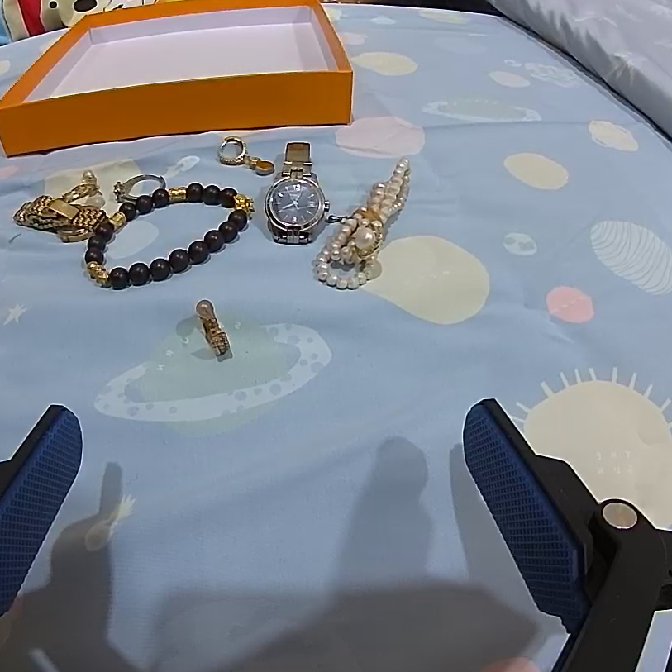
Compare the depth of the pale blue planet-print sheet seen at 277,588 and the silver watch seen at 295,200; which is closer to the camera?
the pale blue planet-print sheet

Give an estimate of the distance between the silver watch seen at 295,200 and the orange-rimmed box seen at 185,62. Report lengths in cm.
21.6 cm

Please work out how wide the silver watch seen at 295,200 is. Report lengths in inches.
0.9 in

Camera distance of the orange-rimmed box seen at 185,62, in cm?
36.2 cm

